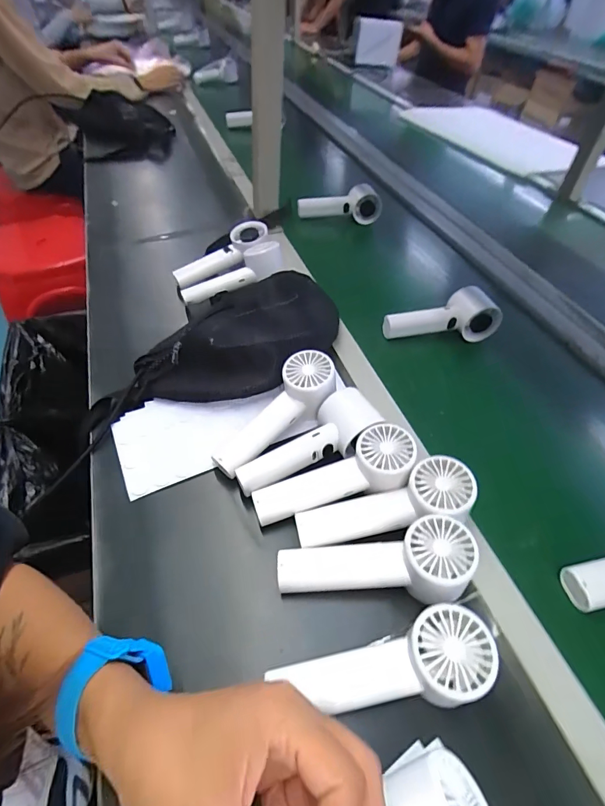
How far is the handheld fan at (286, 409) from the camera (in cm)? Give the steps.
Edge pixels: (329, 356), (220, 469)
True size ≈ 16.1 cm
Size in the image = √((329 − 220)² + (469 − 356)²) = 157 px
Focal length ≈ 410 px
Depth = focal length × true size / size in the image = 410 × 16.1 / 157 = 42.0 cm
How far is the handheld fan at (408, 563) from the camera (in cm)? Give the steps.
Edge pixels: (276, 561), (479, 561)
True size ≈ 16.4 cm
Size in the image = 479 − 276 = 203 px
Depth = focal length × true size / size in the image = 410 × 16.4 / 203 = 33.1 cm
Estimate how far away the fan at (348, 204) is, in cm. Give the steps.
Edge pixels: (297, 204), (381, 204)
True size ≈ 16.0 cm
Size in the image = 381 − 297 = 84 px
Depth = focal length × true size / size in the image = 410 × 16.0 / 84 = 78.1 cm
